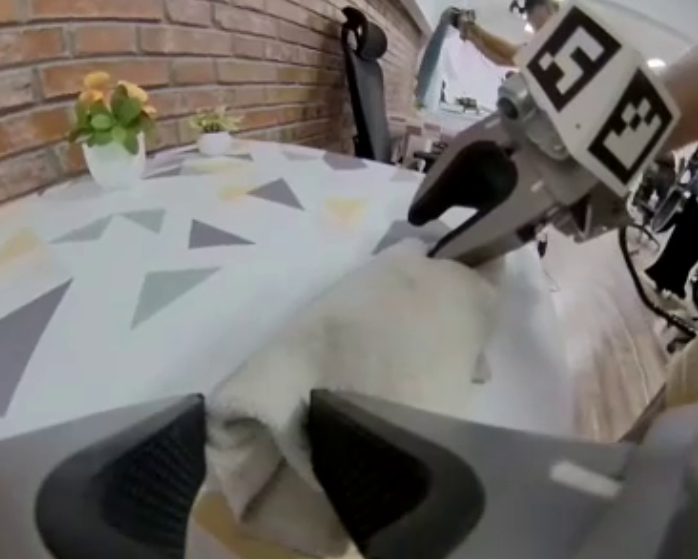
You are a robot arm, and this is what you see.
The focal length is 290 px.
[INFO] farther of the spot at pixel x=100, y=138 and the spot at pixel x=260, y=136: the spot at pixel x=260, y=136
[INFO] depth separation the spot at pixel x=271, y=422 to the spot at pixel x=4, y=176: 8.6 cm
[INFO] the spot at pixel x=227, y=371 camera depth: 13.2 cm
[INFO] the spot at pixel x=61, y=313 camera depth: 12.3 cm
